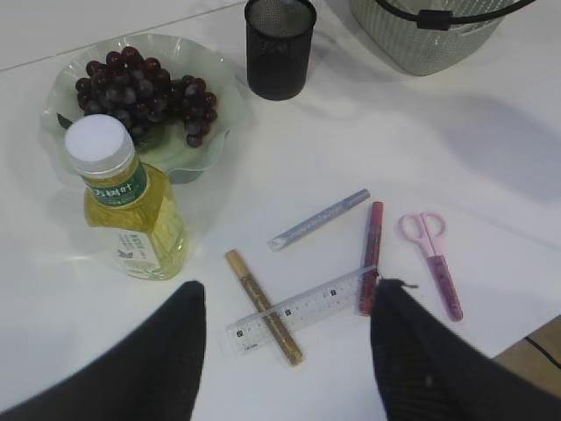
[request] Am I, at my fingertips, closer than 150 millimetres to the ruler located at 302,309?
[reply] nope
